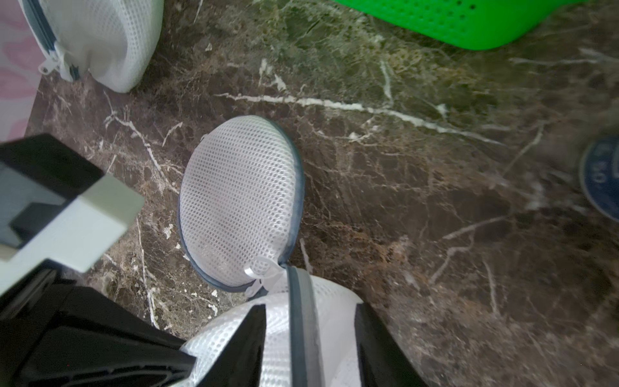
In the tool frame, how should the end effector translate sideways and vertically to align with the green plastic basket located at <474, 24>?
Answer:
Move 10.3 centimetres right and 11.6 centimetres up.
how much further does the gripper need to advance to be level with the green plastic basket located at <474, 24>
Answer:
Roughly 10.3 centimetres.
